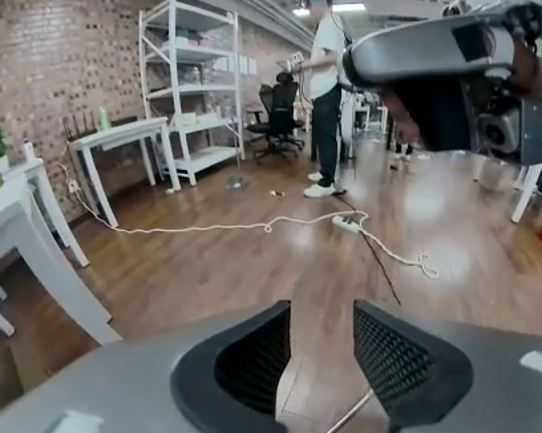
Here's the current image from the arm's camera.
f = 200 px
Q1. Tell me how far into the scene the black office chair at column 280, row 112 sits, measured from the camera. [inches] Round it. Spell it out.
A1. Ninety-one inches

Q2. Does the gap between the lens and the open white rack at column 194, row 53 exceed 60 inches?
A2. Yes

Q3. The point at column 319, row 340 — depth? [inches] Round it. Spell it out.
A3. Twenty-eight inches

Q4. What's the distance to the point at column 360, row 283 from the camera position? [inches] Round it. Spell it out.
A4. Thirty-five inches

